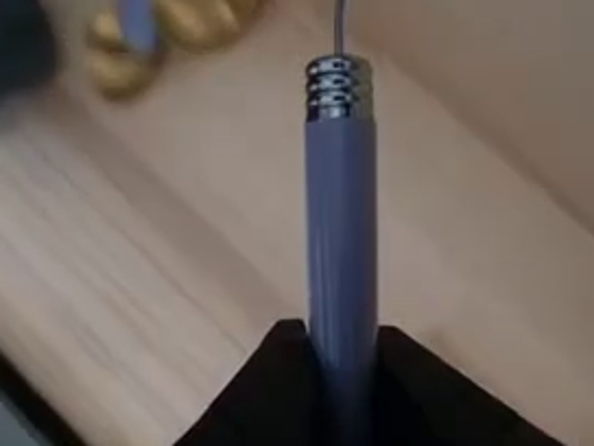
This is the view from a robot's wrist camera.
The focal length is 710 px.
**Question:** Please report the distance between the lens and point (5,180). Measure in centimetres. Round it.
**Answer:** It's 37 centimetres away.

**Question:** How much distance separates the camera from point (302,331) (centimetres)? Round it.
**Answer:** About 10 centimetres.

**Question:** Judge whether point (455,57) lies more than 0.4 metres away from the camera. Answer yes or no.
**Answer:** no

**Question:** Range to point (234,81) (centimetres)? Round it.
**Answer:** About 24 centimetres.

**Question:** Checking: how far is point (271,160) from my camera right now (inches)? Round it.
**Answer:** Its depth is about 10 inches.

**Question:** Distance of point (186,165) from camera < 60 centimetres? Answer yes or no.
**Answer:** yes

